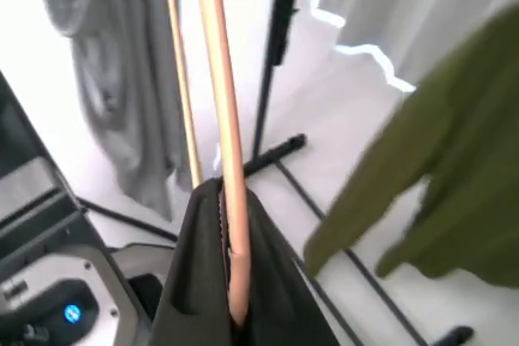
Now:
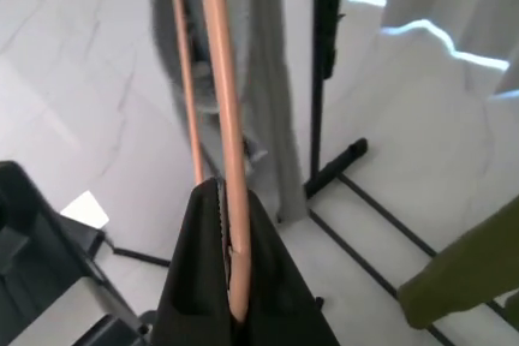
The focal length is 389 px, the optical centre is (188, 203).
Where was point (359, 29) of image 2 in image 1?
[318, 40]
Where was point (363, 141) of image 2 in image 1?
[303, 136]
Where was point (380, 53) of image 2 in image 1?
[332, 65]
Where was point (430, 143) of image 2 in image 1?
[357, 150]
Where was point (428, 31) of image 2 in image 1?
[373, 58]
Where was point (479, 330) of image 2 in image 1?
[364, 307]
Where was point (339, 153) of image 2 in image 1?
[279, 142]
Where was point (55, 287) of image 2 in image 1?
[13, 163]
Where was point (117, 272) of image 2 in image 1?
hidden
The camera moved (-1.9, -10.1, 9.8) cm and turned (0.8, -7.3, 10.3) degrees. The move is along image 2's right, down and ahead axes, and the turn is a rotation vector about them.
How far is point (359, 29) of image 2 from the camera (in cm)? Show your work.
Match in image 1: (318, 40)
Lens distortion: small
With the camera's turn undone = (318, 40) rotated by (-0.8, 7.3, -10.3) degrees = (342, 13)
Shift in x = 342 - 359 = -17 px
Pixels from centre = 342 - 188 = 154 px
Depth = (focal length * move right - pixels from centre * move ahead) / shift = (389 * (-1.9) - 154 * 9.8) / (-17) = (-739.1 - 1509.2) / (-17) = -2248.3 / (-17) = 132.3 cm
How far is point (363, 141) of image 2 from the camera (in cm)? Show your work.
Match in image 1: (303, 136)
Lens distortion: small
With the camera's turn undone = (303, 136) rotated by (-0.8, 7.3, -10.3) degrees = (344, 114)
Shift in y = 114 - 141 = -27 px
Pixels from centre = 114 - 203 = -89 px
Depth = (focal length * move down - pixels from centre * move ahead) / shift = (389 * (-10.1) - (-89) * 9.8) / (-27) = (-3928.9 - (-872.2)) / (-27) = -3056.7 / (-27) = 113.2 cm
